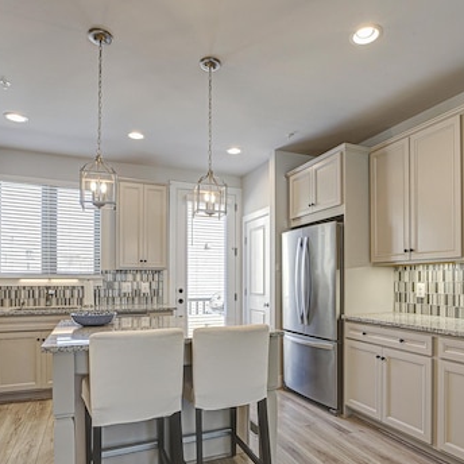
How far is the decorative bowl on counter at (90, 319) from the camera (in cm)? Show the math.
Edges: (70, 316), (115, 316)
Actual size ≈ 29.6 cm
Size in pixels = 115 − 70 = 45 px
Focal length ≈ 390 px
Distance from the camera = focal length × actual size / size in pixels = 390 × 29.6 / 45 = 256.5 cm
